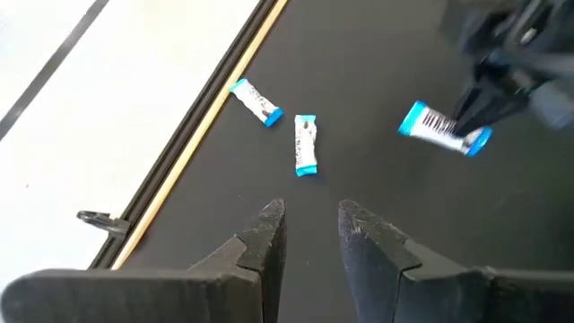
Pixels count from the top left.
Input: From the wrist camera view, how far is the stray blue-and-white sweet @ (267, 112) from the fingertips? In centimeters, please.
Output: 34.6 cm
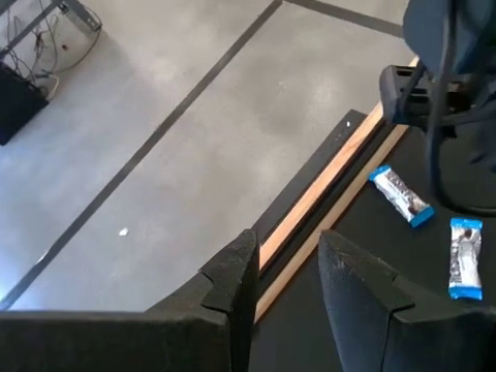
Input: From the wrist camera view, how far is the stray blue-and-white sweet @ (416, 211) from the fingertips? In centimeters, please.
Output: 35.5 cm
